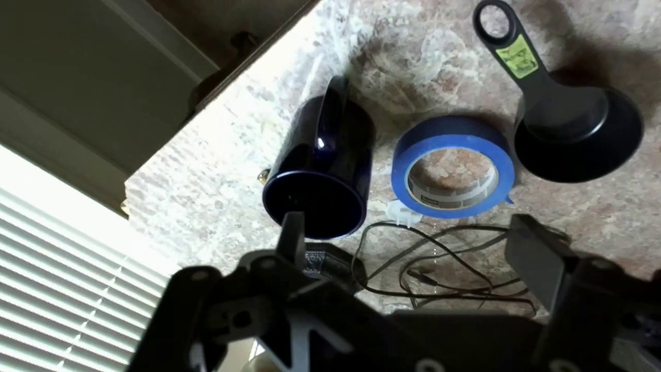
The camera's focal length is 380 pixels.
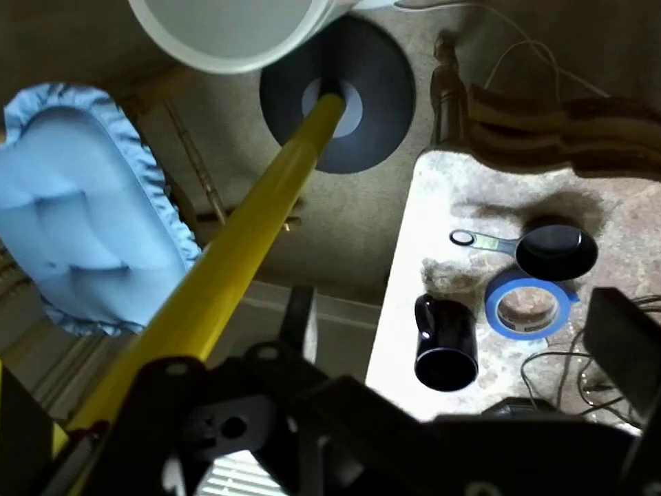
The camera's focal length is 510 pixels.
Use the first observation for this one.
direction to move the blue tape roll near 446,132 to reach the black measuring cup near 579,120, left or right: right
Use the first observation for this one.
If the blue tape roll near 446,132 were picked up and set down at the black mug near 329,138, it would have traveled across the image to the left.
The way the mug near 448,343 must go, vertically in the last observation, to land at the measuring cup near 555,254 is up.
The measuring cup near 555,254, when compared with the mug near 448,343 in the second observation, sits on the right.
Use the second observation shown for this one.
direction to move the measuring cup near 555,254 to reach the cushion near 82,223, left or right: left
